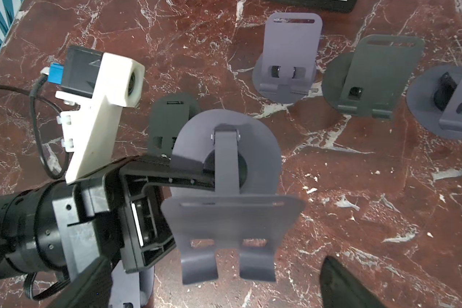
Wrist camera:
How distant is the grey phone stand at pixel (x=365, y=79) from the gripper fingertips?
approximately 25.8 centimeters
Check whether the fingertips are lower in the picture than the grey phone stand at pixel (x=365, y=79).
yes
